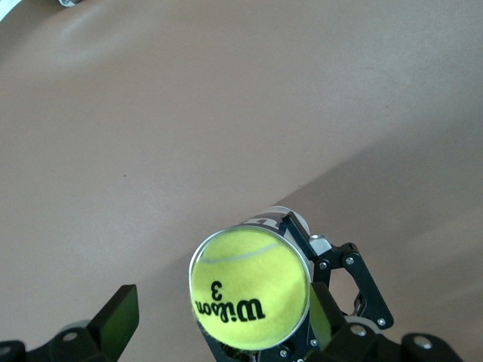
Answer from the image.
What's the straight-line gap from fingertip to the yellow tennis ball at (249, 296)? A rough figure will do.
about 15 mm
